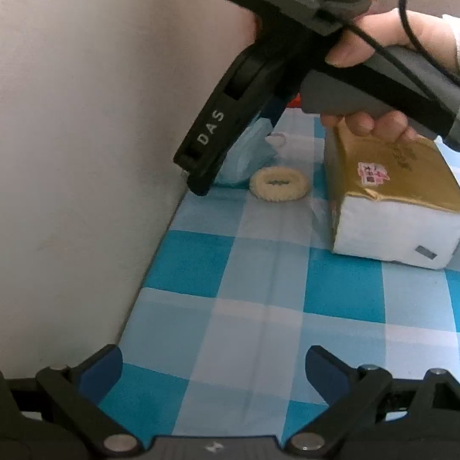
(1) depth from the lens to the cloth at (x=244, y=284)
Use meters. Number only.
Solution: 0.212
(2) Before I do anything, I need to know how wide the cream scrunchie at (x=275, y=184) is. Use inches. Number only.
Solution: 2.0
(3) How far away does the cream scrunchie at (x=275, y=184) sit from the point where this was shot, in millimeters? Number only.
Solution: 265
